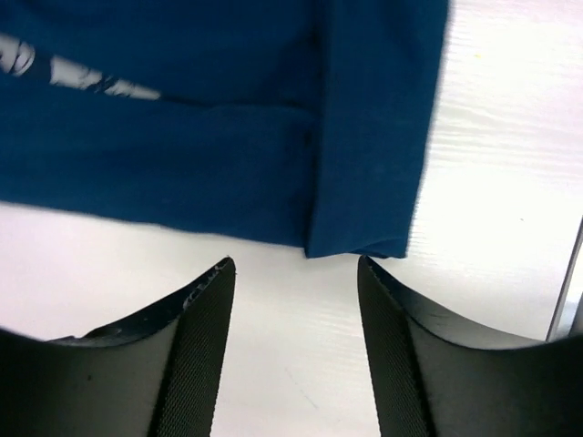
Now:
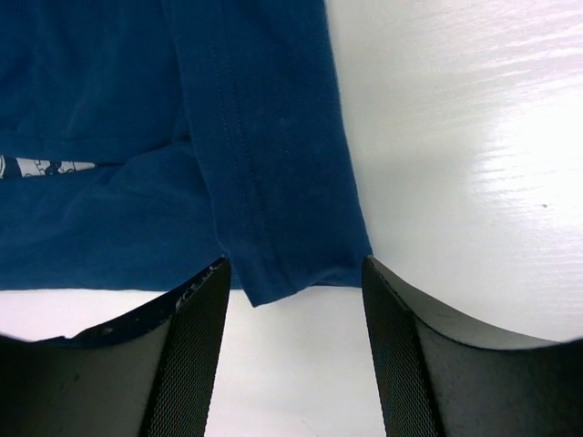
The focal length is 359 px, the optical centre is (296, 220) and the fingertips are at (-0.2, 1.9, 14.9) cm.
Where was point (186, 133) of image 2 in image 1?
[296, 101]
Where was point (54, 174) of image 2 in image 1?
[98, 93]
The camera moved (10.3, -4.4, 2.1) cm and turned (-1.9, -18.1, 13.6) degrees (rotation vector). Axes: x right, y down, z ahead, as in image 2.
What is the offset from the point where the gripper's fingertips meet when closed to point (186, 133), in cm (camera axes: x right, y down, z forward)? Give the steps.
Same point in image 1: (296, 101)
Lens distortion: small
Corrected for the turn = (296, 101) rotated by (1.9, 18.1, -13.6) degrees = (381, 72)
Shift in x = 381 - 186 = 195 px
Pixels from centre = 381 - 296 = 85 px
Depth = (focal length × move right - pixels from centre × move ahead) / shift = (359 × 10.3 - 85 × 2.1) / 195 = (3697.7 - 178.5) / 195 = 3519.2 / 195 = 18.0 cm
Right of the camera = (x - centre x) × depth / focal length = (186 - 296) × 18.0 / 359 = -5.5 cm
Down from the camera = (y - centre y) × depth / focal length = (133 - 220) × 18.0 / 359 = -4.4 cm
From the fingertips = (right, down, depth) - fingertips = (-5.5, -4.4, 18.0) - (-0.2, 1.9, 14.9) = (-5.3, -6.3, 3.1) cm
Would the fingertips close on that exact spot? no
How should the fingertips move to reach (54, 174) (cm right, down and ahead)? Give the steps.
Same point in image 1: (98, 93)
Lens distortion: small
Corrected for the turn = (98, 93) rotated by (1.9, 18.1, -13.6) degrees = (204, 128)
Shift in x = 204 - 54 = 150 px
Pixels from centre = 204 - 296 = -92 px
Depth = (focal length × move right - pixels from centre × move ahead) / shift = (359 × 10.3 - (-92) × 2.1) / 150 = (3697.7 - (-193.2)) / 150 = 3890.9 / 150 = 25.9 cm
Right of the camera ≈ -17.8 cm
Down from the camera ≈ -3.4 cm
From the fingertips = (right, down, depth) - fingertips = (-17.8, -3.4, 25.9) - (-0.2, 1.9, 14.9) = (-17.6, -5.3, 11.0) cm
Would the fingertips close on that exact spot? no
